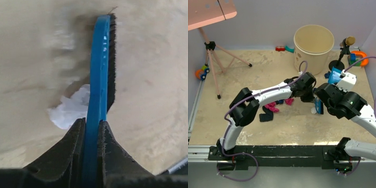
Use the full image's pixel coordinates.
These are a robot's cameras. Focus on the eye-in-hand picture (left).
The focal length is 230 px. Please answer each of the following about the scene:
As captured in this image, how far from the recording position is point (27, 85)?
19.6cm

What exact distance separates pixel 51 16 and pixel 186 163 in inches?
14.30

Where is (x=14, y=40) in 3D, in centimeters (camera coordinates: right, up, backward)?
(-6.0, 4.1, -17.5)

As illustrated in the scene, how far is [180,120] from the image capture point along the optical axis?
1.141 feet

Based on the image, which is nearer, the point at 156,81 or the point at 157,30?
the point at 157,30

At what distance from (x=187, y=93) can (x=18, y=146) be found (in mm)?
238

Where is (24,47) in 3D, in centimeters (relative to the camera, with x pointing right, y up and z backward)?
(-5.5, 3.7, -18.1)

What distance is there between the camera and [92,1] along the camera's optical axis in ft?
0.633

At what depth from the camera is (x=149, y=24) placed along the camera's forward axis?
0.235 metres

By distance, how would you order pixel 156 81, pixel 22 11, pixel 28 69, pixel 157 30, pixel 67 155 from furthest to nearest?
pixel 156 81, pixel 157 30, pixel 28 69, pixel 22 11, pixel 67 155

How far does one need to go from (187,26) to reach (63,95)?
172mm

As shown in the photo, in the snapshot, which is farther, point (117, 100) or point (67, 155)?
point (117, 100)

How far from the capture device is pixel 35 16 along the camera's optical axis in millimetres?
175

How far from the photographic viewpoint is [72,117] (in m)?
0.235

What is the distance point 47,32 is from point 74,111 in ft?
0.280

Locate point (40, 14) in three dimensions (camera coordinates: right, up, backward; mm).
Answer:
(-41, 61, -176)

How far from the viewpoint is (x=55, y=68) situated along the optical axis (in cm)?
20.2

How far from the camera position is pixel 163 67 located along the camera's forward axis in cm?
27.5

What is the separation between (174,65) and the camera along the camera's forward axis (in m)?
0.285

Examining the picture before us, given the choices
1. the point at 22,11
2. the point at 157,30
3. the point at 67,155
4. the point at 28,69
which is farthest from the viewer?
the point at 157,30

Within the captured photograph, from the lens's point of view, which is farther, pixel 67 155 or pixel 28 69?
pixel 28 69

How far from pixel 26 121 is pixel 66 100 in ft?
0.137

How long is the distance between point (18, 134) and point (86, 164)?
12.7 cm
